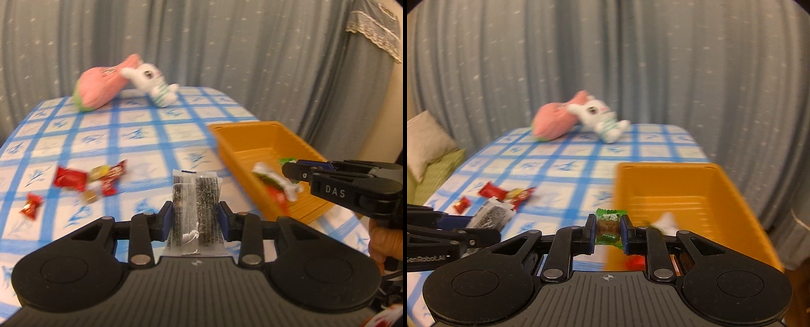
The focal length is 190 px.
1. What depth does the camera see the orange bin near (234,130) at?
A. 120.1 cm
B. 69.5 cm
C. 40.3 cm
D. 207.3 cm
C.
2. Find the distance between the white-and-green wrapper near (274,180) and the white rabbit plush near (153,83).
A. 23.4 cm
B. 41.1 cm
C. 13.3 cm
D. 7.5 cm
B.
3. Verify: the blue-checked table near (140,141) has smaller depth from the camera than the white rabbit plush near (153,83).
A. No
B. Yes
B.
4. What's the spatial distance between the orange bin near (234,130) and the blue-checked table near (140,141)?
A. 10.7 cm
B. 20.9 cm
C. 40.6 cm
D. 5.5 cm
B.
